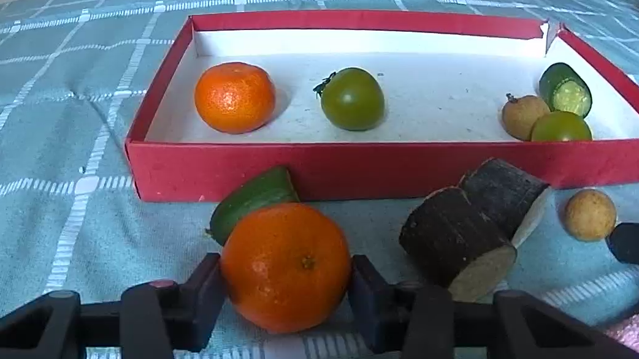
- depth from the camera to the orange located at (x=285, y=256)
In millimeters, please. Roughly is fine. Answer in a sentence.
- The camera is 135 mm from the orange located at (x=285, y=256).
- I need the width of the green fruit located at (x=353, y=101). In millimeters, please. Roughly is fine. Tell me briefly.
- Around 34 mm, I'd say.
